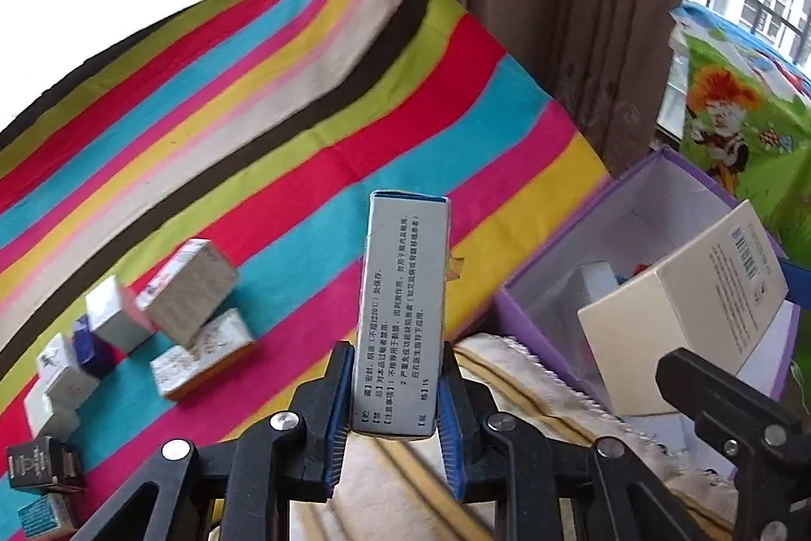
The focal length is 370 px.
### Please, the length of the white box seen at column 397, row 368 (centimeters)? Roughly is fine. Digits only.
7

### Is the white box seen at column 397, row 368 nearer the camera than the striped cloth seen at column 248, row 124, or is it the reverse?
white box

